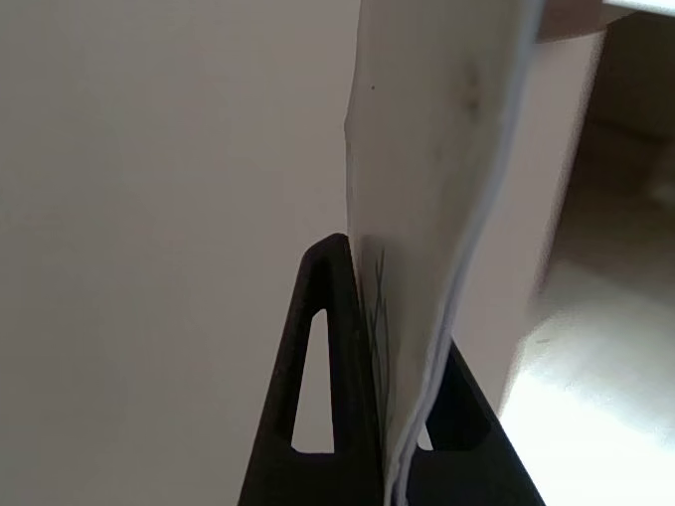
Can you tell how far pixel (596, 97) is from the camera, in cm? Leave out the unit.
227.5
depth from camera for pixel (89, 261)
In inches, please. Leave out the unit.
10.4
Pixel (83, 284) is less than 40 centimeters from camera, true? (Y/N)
Y
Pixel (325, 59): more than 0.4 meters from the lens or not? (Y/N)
N
